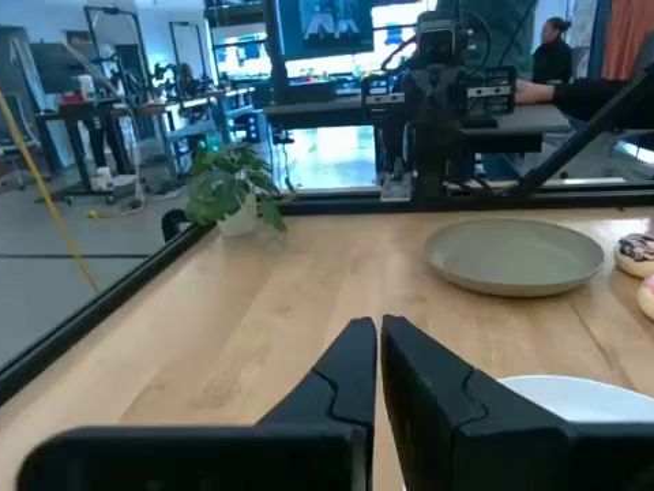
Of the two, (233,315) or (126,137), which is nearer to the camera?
(233,315)

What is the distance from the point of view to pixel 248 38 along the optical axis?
4.024 m

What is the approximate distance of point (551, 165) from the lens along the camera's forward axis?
703 mm

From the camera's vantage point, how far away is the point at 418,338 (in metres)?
0.090

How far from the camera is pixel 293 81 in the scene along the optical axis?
50.89 inches

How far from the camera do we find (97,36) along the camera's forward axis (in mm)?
3900

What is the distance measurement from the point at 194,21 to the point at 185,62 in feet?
1.240

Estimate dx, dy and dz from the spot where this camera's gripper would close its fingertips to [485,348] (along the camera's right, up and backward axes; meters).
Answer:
(0.129, -0.071, -0.277)

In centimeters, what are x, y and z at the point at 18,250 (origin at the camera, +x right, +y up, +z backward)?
(-228.6, -3.7, -326.2)

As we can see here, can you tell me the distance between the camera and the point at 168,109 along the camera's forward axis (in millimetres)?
3922

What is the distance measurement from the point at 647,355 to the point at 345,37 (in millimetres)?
1189

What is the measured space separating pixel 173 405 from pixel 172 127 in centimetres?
405.2

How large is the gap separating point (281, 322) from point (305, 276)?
10.9cm

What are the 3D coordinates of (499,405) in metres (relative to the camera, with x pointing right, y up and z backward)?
(0.025, -0.023, -0.062)

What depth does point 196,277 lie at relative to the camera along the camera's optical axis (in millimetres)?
585

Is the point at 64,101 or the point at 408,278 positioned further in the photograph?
the point at 64,101

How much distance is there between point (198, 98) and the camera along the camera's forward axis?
158.17 inches

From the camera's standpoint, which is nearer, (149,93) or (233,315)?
(233,315)

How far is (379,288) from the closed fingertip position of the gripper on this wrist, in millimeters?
404

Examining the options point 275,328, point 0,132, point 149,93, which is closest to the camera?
point 275,328

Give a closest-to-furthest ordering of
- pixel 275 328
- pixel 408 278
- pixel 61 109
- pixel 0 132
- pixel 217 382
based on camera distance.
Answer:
pixel 217 382 < pixel 275 328 < pixel 408 278 < pixel 61 109 < pixel 0 132

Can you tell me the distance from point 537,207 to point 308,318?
46.5 centimetres

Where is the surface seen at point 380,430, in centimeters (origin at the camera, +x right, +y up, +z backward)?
(3.8, -13.1, -30.9)

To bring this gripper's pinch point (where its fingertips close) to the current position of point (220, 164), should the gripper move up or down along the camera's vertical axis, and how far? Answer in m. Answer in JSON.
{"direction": "up", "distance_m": 0.146}

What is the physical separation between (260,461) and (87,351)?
1.561 feet

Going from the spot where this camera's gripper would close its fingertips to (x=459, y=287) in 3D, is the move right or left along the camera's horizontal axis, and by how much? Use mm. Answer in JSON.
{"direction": "right", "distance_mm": 138}

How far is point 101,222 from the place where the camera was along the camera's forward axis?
3.564 m
